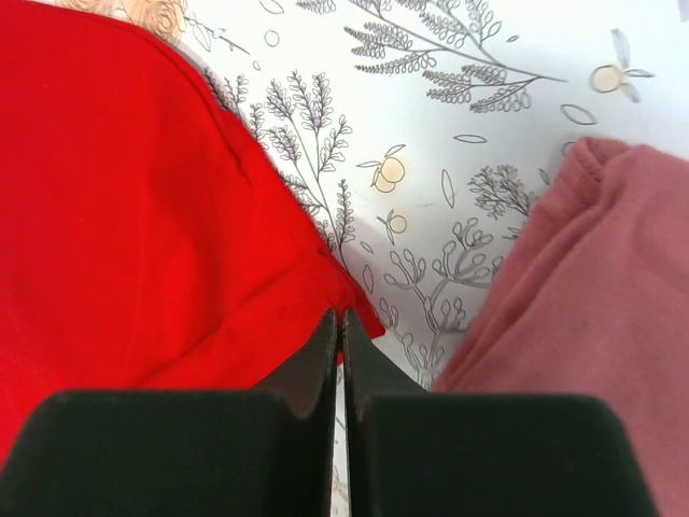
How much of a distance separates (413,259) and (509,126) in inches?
2.27

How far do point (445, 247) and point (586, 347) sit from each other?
0.058 meters

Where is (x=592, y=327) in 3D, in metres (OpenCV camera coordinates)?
(0.070, 0.018, 0.118)

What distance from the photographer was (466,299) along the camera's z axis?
0.161m

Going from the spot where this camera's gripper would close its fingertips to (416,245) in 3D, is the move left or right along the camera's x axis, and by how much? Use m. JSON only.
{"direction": "right", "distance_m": 0.029}

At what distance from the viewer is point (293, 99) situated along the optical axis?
16.5 cm

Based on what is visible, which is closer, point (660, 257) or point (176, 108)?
point (660, 257)

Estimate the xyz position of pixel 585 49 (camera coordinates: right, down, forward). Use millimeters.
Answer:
(75, -66, 130)

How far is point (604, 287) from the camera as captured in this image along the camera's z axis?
4.44 inches

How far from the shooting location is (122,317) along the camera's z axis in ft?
0.716

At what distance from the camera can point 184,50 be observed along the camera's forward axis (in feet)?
0.574

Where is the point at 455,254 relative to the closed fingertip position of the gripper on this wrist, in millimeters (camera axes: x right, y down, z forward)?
(43, -22, 9)

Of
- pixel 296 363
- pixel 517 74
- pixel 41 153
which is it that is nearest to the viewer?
pixel 296 363

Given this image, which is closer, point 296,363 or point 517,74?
point 296,363

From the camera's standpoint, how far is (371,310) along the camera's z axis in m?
0.175

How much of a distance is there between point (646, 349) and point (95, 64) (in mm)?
236

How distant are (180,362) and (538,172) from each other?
0.581ft

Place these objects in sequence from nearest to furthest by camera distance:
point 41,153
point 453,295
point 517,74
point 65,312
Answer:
point 517,74 < point 453,295 < point 41,153 < point 65,312

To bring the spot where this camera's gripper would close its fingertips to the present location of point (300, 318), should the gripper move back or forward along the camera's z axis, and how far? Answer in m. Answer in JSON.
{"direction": "forward", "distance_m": 0.030}

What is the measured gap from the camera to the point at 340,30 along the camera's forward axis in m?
0.153

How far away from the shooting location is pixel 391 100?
15.3 centimetres

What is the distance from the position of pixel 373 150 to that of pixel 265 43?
0.060 meters

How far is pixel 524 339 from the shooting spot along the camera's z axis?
0.127m

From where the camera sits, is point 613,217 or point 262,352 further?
point 262,352

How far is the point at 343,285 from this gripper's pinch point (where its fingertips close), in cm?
2.4

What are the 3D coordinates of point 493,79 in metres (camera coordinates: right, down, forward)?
(0.050, -0.061, 0.140)

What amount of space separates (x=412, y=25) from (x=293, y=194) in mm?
76
